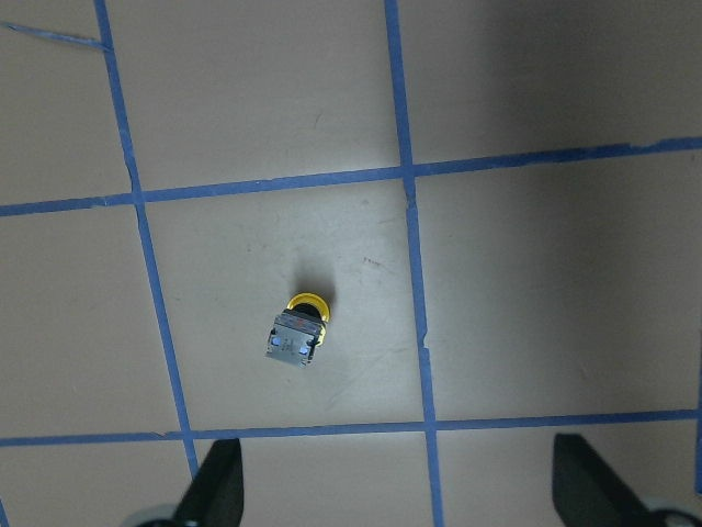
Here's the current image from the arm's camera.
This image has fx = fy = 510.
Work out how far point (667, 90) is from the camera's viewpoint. approx. 39 cm
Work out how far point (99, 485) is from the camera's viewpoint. approx. 54 cm
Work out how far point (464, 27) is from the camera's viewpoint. approx. 40 cm
